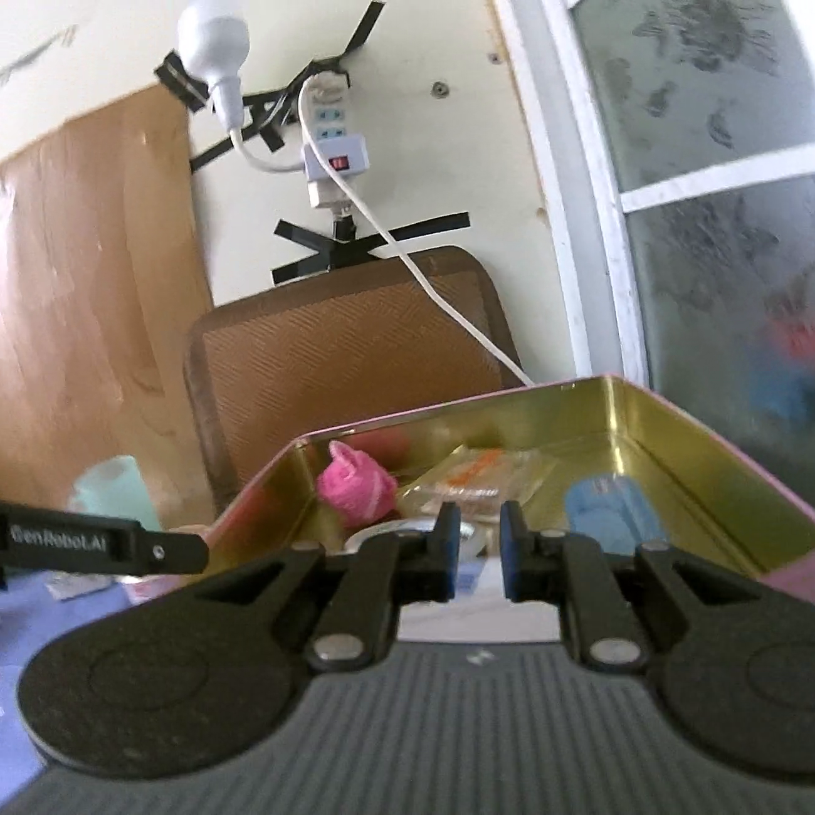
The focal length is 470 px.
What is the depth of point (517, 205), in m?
0.538
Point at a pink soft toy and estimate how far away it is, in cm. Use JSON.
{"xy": [355, 485], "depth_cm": 34.2}
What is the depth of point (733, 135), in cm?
29.7
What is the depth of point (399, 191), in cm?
49.5
